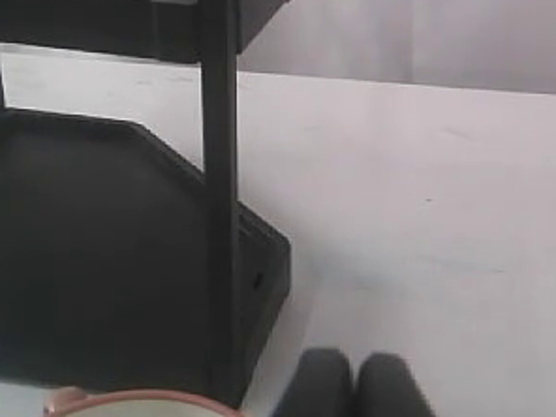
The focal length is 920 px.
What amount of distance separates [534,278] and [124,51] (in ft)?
0.806

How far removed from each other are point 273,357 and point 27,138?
10.19 inches

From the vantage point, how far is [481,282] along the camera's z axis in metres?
0.462

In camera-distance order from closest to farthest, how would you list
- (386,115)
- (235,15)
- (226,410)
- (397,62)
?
(226,410) → (235,15) → (386,115) → (397,62)

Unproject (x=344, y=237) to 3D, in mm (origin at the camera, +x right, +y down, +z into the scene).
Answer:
(37, 16, 506)

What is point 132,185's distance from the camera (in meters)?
0.542

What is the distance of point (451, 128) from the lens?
24.59 inches

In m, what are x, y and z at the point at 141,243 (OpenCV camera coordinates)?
(-0.070, 0.018, 0.488)

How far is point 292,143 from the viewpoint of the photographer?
61.1 cm

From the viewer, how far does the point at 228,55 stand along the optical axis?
0.323 meters

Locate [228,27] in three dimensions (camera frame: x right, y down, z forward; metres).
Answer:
(-0.017, -0.063, 0.320)

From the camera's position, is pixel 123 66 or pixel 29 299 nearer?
pixel 29 299

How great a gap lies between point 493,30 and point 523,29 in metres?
0.024

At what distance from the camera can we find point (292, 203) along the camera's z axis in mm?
541

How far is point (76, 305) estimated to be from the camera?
441mm

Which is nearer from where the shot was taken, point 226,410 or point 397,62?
point 226,410

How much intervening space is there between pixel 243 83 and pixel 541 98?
224 mm

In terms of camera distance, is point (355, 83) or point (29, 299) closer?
point (29, 299)

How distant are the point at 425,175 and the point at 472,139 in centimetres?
6.3

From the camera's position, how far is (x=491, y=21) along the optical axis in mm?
735

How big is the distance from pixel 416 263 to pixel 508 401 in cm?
10.9

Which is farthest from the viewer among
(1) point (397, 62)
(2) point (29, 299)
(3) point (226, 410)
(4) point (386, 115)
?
(1) point (397, 62)

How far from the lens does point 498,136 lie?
0.611 metres
